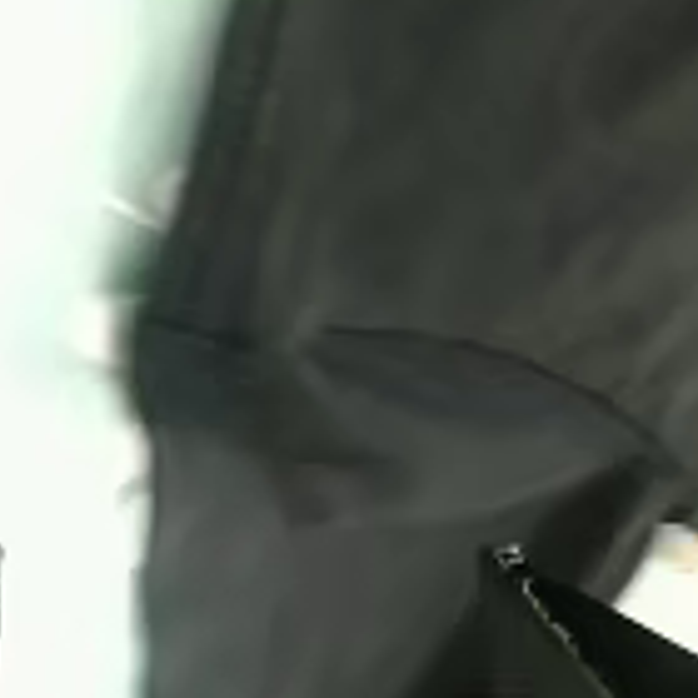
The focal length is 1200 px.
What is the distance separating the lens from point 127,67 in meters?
0.16

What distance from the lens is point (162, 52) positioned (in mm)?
165

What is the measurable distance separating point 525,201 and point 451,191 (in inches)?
0.87

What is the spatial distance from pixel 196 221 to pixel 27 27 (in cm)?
4.7

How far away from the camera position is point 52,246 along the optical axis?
17.2 centimetres

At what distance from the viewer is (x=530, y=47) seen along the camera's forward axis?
0.21 m

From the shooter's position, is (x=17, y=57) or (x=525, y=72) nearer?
(x=17, y=57)

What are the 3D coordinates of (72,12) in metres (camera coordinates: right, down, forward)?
(-0.035, -0.043, 0.152)

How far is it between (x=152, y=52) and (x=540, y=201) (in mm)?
104

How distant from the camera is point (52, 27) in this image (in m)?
0.15

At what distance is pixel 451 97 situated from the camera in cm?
20.8

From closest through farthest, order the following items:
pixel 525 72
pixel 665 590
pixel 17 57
1. pixel 17 57
2. pixel 525 72
3. pixel 665 590

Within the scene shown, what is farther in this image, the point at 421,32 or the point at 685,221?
the point at 685,221

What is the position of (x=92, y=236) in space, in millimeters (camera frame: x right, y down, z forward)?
(-38, -17, 175)

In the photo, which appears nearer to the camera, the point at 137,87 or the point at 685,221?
the point at 137,87

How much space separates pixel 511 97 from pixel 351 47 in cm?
4.3

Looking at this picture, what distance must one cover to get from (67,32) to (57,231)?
0.03 metres

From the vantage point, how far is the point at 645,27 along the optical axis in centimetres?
23.3

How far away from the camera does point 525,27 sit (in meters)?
0.21

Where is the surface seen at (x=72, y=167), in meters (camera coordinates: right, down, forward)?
(-0.039, -0.025, 0.166)

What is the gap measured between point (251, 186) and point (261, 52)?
23 mm

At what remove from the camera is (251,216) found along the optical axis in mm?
194

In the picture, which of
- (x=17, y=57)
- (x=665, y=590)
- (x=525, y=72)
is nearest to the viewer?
(x=17, y=57)
